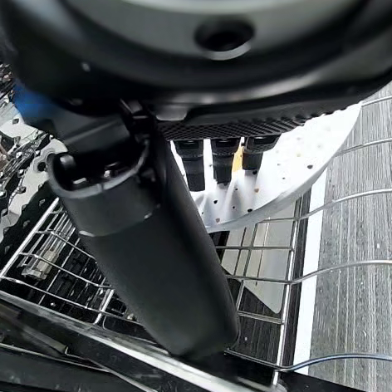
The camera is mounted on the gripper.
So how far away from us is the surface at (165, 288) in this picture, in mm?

76 mm

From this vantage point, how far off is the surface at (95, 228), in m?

0.06 m

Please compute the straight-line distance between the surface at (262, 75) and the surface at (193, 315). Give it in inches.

3 in

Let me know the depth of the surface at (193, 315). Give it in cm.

9 cm

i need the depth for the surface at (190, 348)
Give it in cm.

10 cm

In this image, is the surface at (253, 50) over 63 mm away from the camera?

No

